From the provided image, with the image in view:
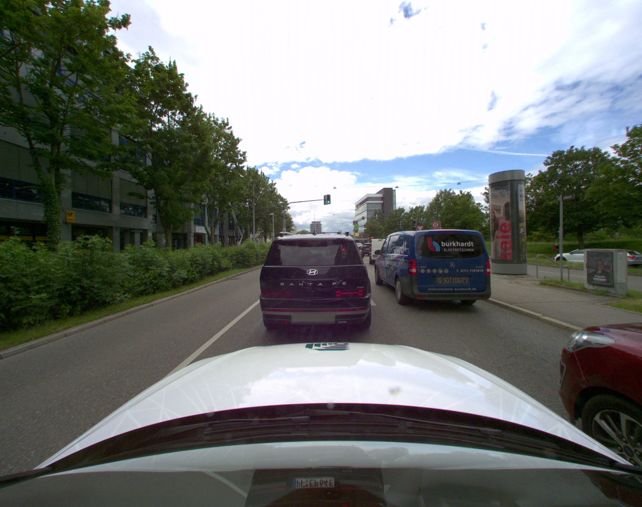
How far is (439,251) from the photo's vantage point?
5730mm

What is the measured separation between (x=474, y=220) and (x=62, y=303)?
48233mm

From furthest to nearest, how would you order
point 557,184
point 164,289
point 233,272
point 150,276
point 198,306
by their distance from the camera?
point 557,184 > point 233,272 > point 164,289 > point 150,276 > point 198,306

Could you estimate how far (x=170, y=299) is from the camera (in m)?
8.35

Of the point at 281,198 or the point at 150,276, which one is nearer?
the point at 150,276

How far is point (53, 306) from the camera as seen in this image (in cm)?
550

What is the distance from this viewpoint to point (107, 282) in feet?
22.4

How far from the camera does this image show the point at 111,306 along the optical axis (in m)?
7.03

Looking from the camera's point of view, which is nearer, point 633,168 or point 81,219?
point 81,219

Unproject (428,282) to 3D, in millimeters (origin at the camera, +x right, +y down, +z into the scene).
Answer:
(2322, 613, 5748)

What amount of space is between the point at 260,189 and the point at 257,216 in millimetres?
4173

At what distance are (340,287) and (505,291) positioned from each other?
6140mm

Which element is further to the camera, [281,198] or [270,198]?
[281,198]

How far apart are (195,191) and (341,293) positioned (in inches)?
847

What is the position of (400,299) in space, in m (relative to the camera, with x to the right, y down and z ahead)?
(1.96, 1.10, 6.57)

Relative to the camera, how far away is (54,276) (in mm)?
5568

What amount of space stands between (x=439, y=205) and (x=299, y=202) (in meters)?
44.6

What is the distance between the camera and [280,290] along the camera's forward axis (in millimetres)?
4001

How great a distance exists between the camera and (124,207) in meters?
20.7

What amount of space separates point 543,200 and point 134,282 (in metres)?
42.8

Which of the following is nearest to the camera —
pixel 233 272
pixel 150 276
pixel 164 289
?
pixel 150 276

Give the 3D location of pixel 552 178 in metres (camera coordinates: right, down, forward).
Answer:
(27.90, -9.00, 31.34)

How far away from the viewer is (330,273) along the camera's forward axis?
3.88 m
